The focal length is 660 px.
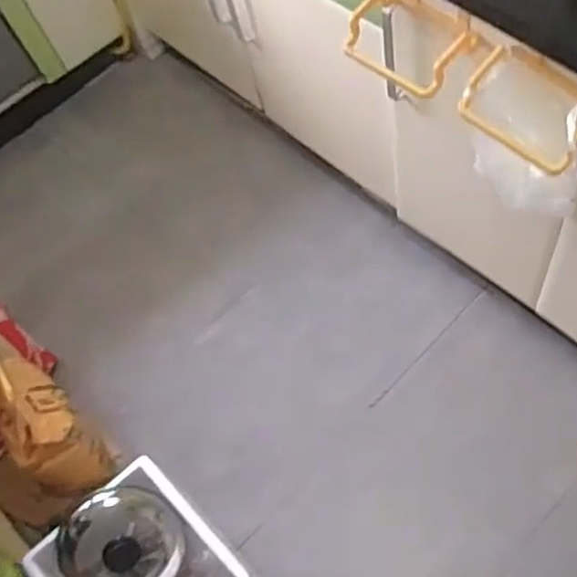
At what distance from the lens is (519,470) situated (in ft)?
4.311

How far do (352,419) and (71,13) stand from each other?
130.4 centimetres

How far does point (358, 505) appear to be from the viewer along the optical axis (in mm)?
1362

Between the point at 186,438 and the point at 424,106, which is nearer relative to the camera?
the point at 424,106

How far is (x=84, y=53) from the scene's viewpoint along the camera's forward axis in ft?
6.464

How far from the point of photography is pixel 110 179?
1.924 m

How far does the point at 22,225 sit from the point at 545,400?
4.458 feet

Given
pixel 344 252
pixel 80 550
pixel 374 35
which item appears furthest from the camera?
pixel 344 252

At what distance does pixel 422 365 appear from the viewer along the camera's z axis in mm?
1485

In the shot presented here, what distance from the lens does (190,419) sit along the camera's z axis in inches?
58.38

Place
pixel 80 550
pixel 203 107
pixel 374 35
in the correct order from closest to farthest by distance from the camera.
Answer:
pixel 374 35
pixel 80 550
pixel 203 107

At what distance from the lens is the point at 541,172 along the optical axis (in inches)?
35.23

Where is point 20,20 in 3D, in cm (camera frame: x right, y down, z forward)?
(-64.4, -65.0, 182.5)

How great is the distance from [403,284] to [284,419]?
0.462 metres

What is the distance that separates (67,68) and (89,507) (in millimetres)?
1214

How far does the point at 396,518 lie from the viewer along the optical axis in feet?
4.386

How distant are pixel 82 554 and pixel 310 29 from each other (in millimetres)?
1124

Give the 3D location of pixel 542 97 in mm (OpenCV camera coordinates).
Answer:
(368, -273, 932)

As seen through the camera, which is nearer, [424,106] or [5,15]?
[424,106]

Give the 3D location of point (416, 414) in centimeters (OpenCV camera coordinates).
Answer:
(29.1, 28.5, 143.2)

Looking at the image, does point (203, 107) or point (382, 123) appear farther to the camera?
point (203, 107)

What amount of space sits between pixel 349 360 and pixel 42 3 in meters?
1.196

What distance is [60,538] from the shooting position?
1.238 meters
